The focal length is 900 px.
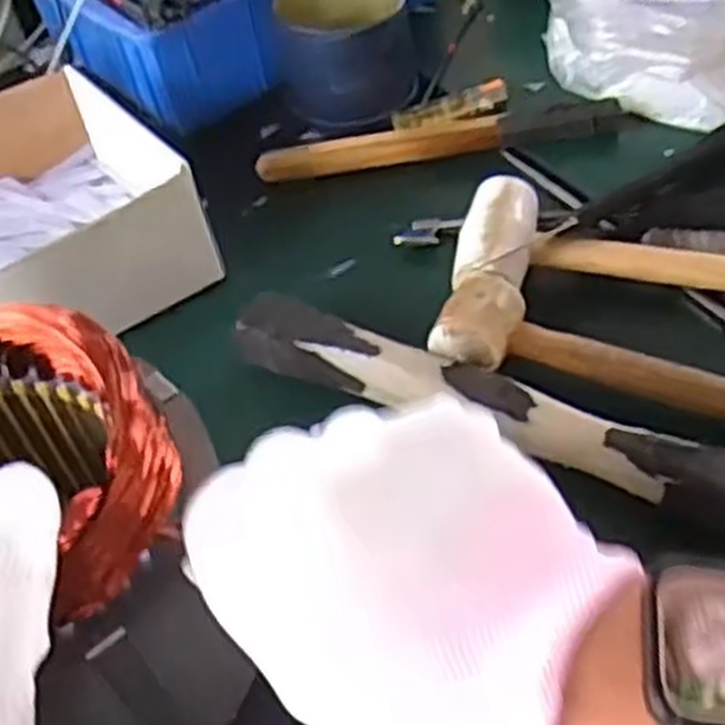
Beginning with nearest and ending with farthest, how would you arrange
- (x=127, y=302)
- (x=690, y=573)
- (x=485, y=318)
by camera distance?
(x=690, y=573), (x=485, y=318), (x=127, y=302)

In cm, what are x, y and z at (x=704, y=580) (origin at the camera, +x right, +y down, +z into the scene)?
(8.2, 5.2, 20.4)

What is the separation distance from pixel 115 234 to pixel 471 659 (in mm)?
419

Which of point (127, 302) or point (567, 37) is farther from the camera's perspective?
point (567, 37)

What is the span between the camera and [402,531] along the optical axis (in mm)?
208

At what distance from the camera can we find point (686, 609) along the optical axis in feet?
0.652

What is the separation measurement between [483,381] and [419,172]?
26.4 cm

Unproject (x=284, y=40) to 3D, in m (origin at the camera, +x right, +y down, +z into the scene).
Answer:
(-0.053, -0.228, 0.724)

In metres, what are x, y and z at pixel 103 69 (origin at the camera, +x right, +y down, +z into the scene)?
(-0.204, -0.227, 0.807)

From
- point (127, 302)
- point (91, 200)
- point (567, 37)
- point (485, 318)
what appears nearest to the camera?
point (485, 318)

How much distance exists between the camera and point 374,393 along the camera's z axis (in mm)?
515

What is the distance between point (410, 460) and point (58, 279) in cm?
38.0

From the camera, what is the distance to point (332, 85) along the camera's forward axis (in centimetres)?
72.3

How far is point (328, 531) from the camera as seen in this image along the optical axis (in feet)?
0.691

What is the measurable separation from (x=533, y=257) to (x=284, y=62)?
0.900ft

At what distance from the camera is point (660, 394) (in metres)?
0.490

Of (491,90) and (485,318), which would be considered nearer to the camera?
(485,318)

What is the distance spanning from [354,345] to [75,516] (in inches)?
10.50

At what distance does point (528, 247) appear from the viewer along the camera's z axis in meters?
0.571

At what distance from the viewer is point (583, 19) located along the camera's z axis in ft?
2.243

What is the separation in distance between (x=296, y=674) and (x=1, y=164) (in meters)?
0.560

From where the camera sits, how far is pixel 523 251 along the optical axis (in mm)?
567

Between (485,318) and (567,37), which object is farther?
(567,37)
